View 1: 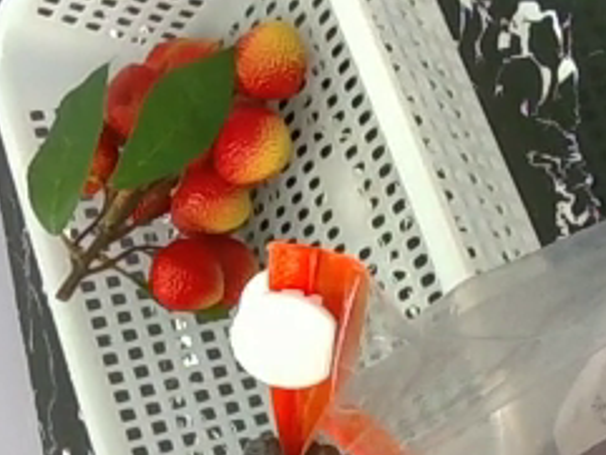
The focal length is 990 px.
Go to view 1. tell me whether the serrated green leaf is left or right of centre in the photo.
Left.
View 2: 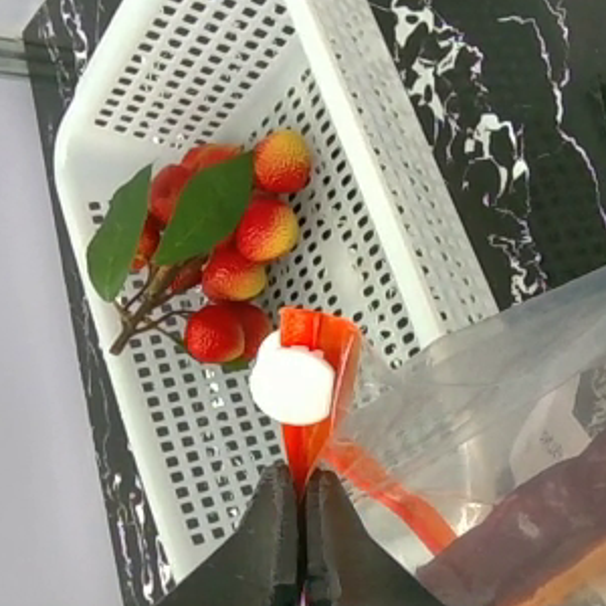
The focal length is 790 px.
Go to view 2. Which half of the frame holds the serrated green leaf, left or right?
Left.
